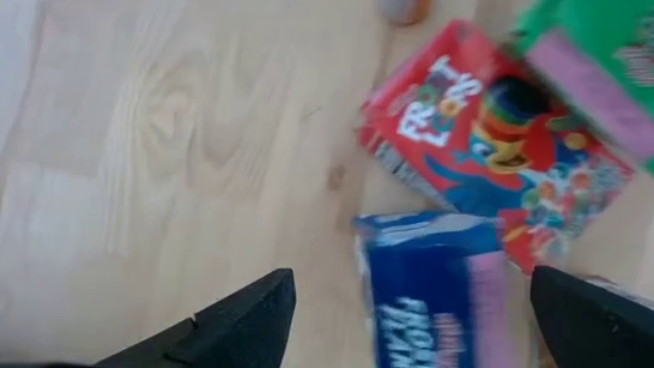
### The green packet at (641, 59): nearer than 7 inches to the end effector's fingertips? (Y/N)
Y

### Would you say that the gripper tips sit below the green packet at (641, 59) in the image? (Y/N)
Y.

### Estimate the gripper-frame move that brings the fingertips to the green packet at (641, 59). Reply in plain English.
The hand-frame displacement from the fingertips to the green packet at (641, 59) is 7.1 centimeters right, 5.9 centimeters up and 2.9 centimeters forward.

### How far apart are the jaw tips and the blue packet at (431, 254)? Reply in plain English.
The blue packet at (431, 254) sits 1.0 centimeters from the gripper's fingertips.

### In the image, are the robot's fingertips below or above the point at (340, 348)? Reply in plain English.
The robot's fingertips appear above the point at (340, 348) in the image.

